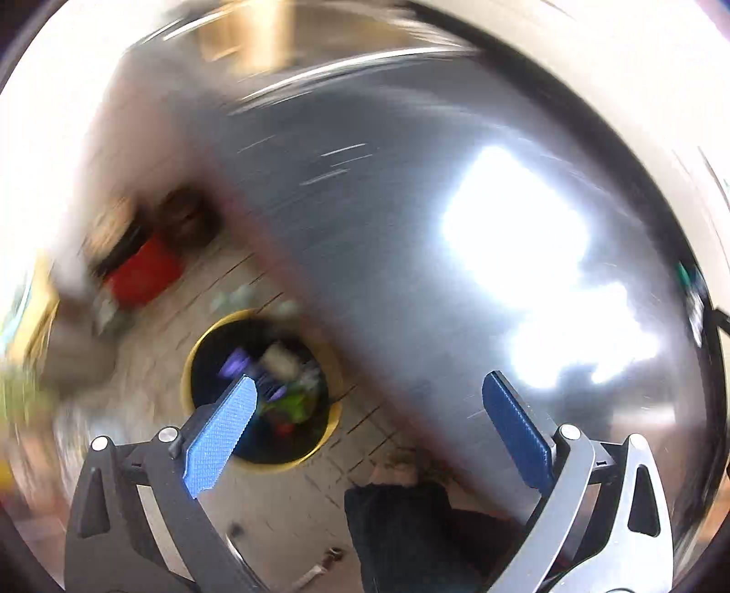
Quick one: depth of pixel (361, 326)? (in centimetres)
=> Close to 15.8 cm.
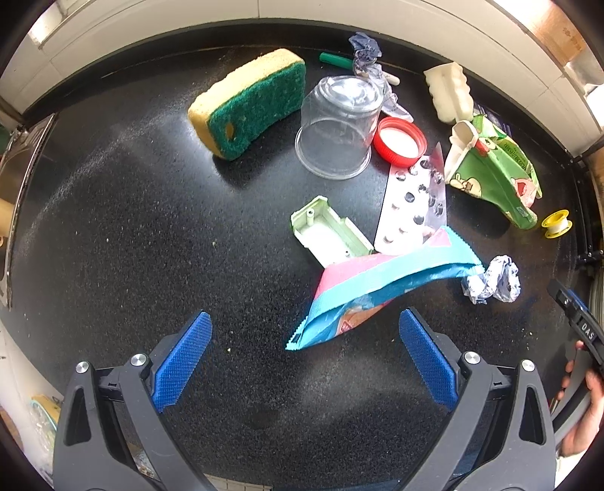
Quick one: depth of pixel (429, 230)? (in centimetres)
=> Close to 16.4 cm.
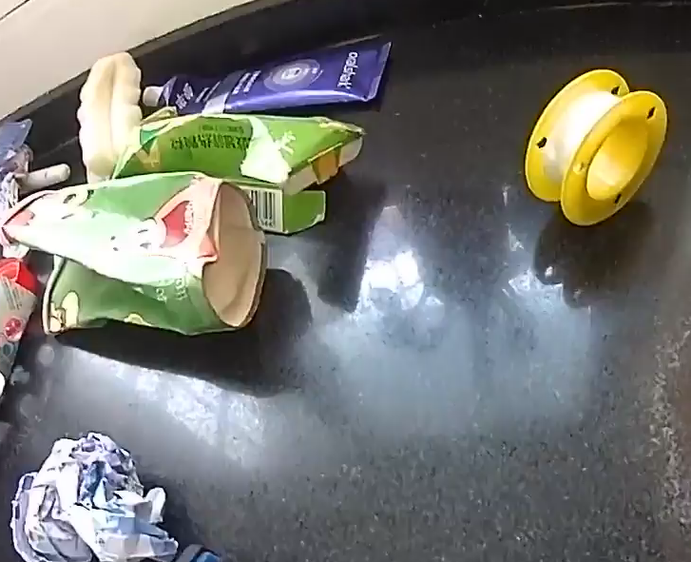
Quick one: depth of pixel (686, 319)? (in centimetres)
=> Close to 16.0 cm.
